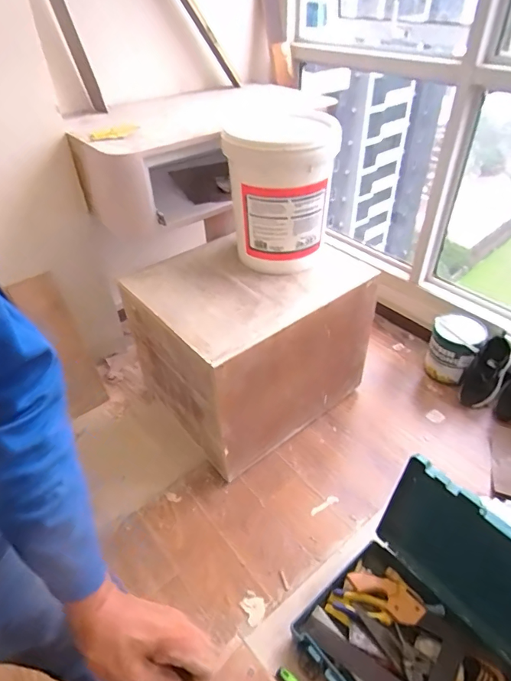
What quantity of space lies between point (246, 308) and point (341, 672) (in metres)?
0.841

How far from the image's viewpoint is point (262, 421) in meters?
1.247

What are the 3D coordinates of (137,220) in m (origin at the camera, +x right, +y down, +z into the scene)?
(-0.331, -0.336, 1.210)

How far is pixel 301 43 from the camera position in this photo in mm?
1627

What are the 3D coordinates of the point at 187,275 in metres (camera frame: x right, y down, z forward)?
(-0.196, -0.185, 1.235)

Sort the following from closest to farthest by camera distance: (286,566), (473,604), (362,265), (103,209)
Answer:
(473,604) → (286,566) → (103,209) → (362,265)

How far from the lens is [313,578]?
109.6 cm

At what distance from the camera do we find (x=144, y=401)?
1579 millimetres

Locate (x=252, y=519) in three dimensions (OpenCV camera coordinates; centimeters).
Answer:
(-1.0, 51.2, 123.1)

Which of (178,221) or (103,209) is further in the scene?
(178,221)

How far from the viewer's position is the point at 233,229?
1379 mm

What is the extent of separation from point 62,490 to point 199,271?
90.5 centimetres

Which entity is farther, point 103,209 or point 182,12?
point 182,12

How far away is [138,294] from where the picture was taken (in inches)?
46.89

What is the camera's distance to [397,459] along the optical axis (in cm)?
133.7

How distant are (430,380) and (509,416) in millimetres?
280

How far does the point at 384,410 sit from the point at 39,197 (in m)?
1.350

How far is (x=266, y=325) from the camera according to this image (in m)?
1.098

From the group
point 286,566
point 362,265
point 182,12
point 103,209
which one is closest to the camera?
point 286,566

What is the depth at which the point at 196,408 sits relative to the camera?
48.43 inches

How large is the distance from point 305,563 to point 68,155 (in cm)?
132.4

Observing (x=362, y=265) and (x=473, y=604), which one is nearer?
(x=473, y=604)

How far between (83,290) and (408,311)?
128.9 cm
